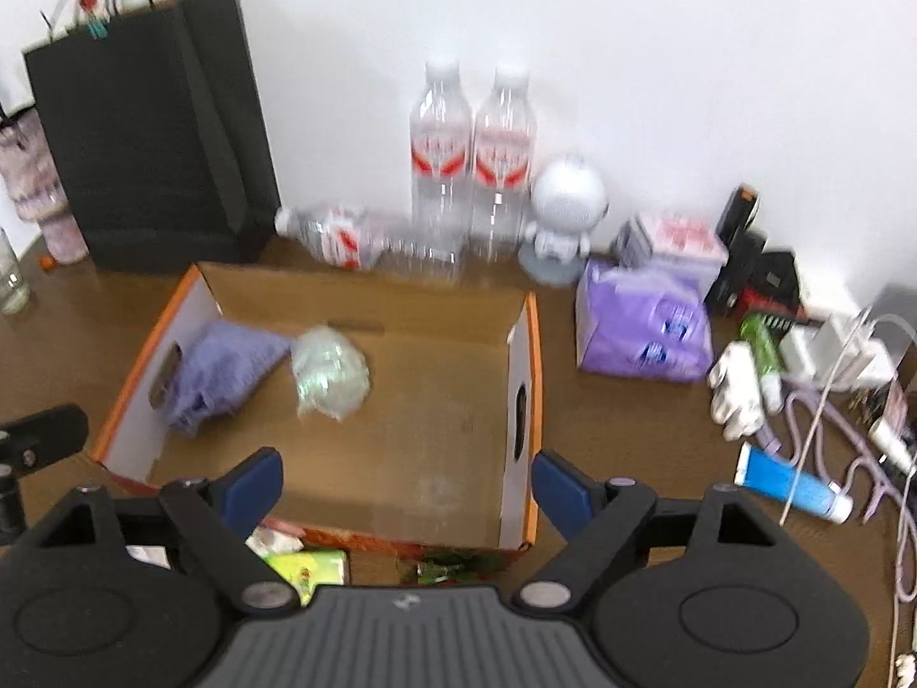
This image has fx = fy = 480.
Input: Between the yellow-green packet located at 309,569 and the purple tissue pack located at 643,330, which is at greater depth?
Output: the purple tissue pack
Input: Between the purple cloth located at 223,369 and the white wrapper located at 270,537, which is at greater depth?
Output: the purple cloth
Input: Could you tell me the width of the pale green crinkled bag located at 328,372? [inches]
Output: 2.5 in
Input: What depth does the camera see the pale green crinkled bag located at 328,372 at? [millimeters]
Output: 382 mm
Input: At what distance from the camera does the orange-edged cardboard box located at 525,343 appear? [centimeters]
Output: 39.7 cm
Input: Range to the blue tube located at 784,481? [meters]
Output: 0.336 m
